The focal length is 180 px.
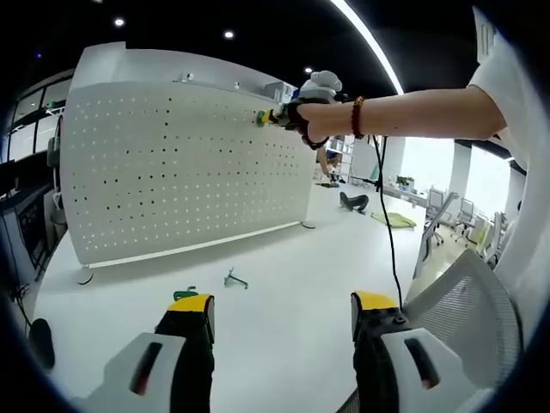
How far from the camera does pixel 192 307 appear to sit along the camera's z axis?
0.274 feet

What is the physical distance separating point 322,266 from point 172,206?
363 mm

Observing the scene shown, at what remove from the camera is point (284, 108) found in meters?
0.320

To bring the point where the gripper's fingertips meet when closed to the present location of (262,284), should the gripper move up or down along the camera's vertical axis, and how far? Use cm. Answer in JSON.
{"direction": "down", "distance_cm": 8.9}

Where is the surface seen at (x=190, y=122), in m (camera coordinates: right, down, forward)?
(-0.179, -0.177, 0.304)

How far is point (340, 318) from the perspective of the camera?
254 millimetres

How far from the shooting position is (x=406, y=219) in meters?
0.816

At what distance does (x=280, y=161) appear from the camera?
50.1 centimetres

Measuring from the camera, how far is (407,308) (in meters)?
0.258

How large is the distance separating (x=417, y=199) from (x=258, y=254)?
328.9 cm

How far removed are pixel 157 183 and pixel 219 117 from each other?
0.190m

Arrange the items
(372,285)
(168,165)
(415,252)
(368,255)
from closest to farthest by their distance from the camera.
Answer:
(168,165)
(372,285)
(368,255)
(415,252)

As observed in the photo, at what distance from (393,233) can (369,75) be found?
366.7 cm

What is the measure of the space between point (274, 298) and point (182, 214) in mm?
257

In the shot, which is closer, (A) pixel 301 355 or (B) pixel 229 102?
(A) pixel 301 355

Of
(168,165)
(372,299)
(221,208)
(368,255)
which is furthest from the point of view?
(368,255)

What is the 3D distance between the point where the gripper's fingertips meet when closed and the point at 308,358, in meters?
0.161

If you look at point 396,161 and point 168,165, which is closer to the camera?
point 168,165

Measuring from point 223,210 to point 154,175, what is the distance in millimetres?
187

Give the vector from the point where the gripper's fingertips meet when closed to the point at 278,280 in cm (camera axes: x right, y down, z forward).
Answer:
(0.0, 8.7, 22.1)

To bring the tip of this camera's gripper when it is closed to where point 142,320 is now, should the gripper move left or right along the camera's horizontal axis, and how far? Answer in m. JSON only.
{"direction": "left", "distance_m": 0.204}

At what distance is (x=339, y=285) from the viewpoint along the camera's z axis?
342 millimetres

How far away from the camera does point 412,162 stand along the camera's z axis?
422.6 centimetres

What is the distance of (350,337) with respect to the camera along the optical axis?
0.214 meters

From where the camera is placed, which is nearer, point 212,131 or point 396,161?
point 212,131

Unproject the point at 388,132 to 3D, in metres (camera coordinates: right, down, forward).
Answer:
(0.157, -0.113, 0.211)

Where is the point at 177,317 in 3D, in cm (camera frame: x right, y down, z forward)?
(-5.2, 5.5, 7.1)
